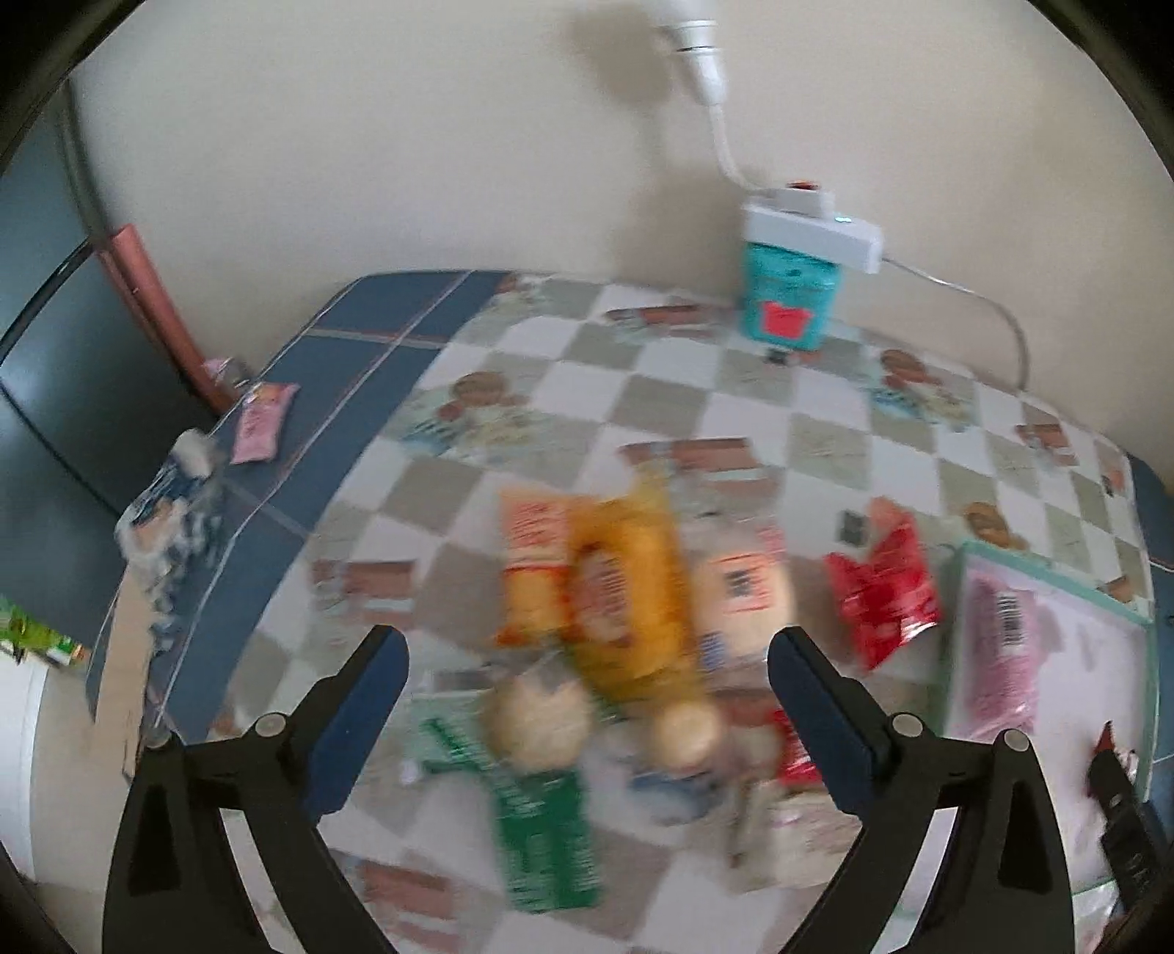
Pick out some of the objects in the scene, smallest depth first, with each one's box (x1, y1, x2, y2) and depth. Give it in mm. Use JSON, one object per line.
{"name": "clear plastic food package", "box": [730, 780, 861, 892], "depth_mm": 155}
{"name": "green snack packet", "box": [425, 719, 600, 913], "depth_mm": 163}
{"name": "red snack packet", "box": [773, 709, 823, 787], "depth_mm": 179}
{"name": "beige round object", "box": [649, 699, 723, 773], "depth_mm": 181}
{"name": "beige round object", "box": [483, 674, 594, 774], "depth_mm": 184}
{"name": "red snack packet", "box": [825, 515, 941, 670], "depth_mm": 196}
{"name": "yellow snack bag", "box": [568, 480, 696, 702], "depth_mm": 196}
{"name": "beige round object", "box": [692, 549, 797, 663], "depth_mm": 207}
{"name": "yellow snack bag", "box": [497, 488, 572, 647], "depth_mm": 249}
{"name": "white power strip", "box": [743, 198, 883, 274], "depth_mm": 259}
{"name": "teal box", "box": [743, 244, 840, 351], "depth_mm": 314}
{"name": "pink packet", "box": [231, 382, 299, 464], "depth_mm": 363}

